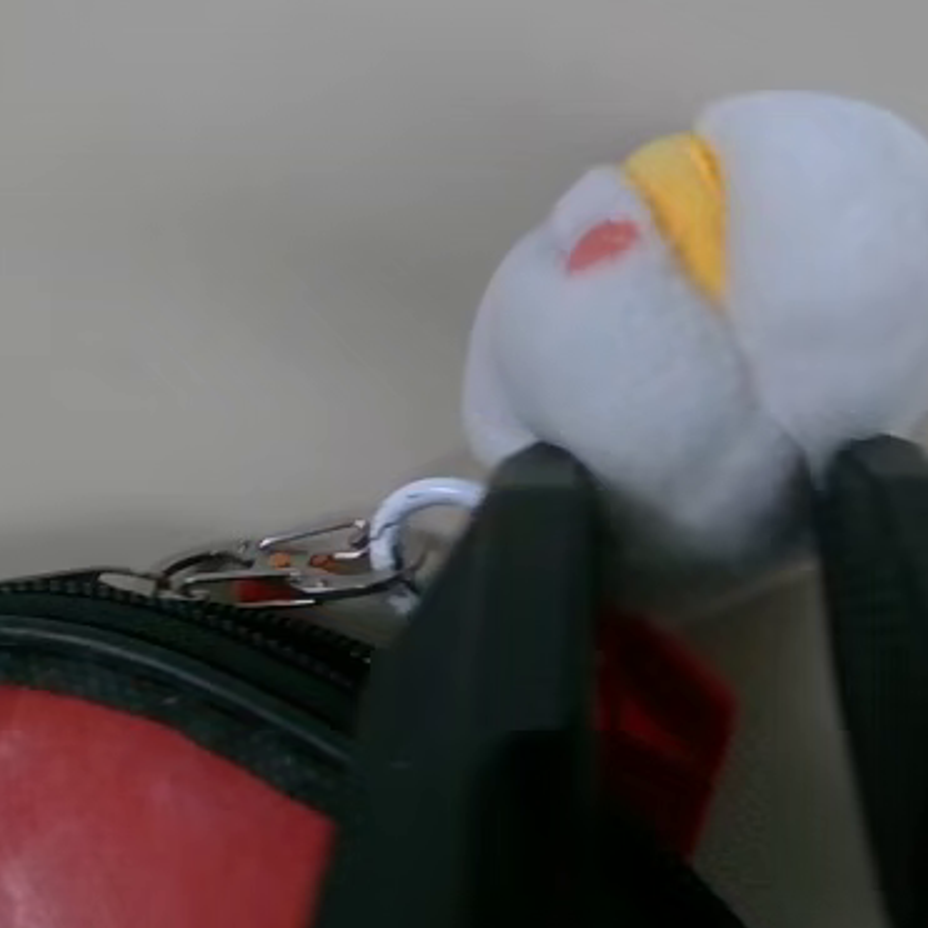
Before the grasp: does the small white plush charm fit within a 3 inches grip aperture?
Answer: Yes.
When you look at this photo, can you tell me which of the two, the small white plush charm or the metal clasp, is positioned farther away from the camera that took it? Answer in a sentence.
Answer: My answer is the metal clasp.
